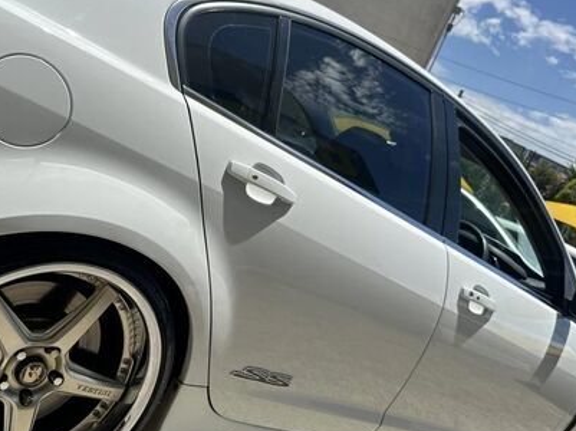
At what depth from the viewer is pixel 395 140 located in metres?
2.21

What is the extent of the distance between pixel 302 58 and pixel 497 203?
3.47 feet

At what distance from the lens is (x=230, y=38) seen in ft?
5.82

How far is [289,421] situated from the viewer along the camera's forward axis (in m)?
2.04

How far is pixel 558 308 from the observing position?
264 cm

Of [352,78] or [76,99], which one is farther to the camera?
[352,78]

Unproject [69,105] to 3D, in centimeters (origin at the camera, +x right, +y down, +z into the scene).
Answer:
(-49, -25, 142)

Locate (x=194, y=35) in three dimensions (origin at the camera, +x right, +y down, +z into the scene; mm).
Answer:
(-249, -480, 1693)

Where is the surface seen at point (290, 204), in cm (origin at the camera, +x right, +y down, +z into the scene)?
(1, -3, 177)

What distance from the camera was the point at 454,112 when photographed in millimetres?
2373

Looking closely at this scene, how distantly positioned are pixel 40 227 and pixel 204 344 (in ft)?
1.87

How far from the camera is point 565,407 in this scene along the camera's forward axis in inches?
109

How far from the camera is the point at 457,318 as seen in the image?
2.17 m

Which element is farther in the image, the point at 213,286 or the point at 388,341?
the point at 388,341

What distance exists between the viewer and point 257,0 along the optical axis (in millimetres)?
1858

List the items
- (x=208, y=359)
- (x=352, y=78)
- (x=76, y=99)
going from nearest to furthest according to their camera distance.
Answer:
(x=76, y=99) → (x=208, y=359) → (x=352, y=78)

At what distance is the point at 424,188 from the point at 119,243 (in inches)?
44.7

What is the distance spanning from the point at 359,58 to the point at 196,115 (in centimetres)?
74

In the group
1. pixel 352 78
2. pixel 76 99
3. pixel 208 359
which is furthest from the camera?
pixel 352 78

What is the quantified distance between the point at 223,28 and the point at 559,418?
2108mm

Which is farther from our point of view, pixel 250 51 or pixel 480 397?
pixel 480 397

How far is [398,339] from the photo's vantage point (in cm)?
204

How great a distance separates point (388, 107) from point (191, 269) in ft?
3.18
